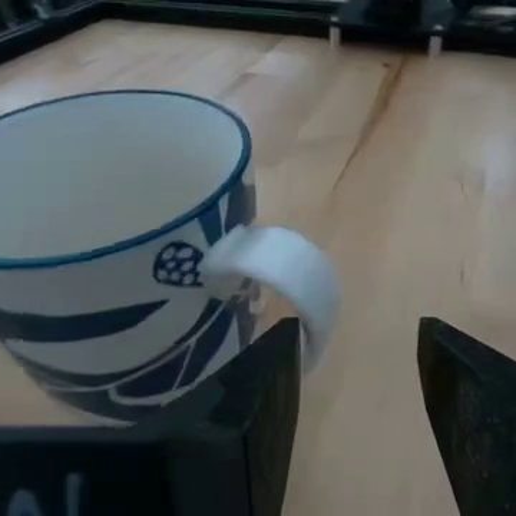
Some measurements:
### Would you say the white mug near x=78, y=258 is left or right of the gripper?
left

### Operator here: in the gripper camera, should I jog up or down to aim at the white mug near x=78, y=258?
up

